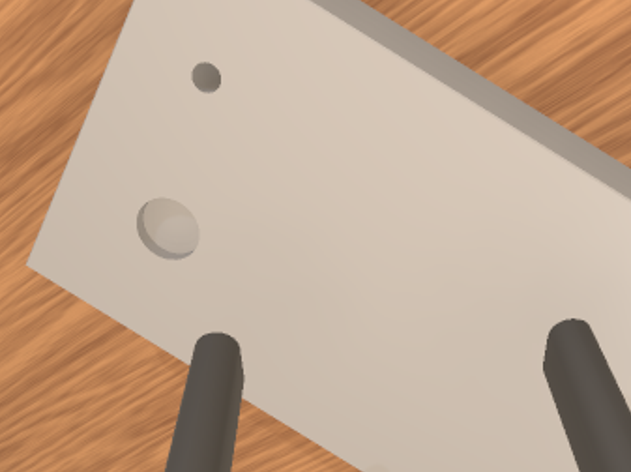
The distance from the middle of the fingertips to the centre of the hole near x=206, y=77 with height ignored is 2.9 in.
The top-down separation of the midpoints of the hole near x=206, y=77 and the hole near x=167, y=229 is 1.7 in.
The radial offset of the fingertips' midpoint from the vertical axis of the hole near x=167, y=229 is 2.6 in.
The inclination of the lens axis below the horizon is 60°.
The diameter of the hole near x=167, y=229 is 0.7 in.
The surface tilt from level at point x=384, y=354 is 0°.
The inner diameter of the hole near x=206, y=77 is 0.3 in.
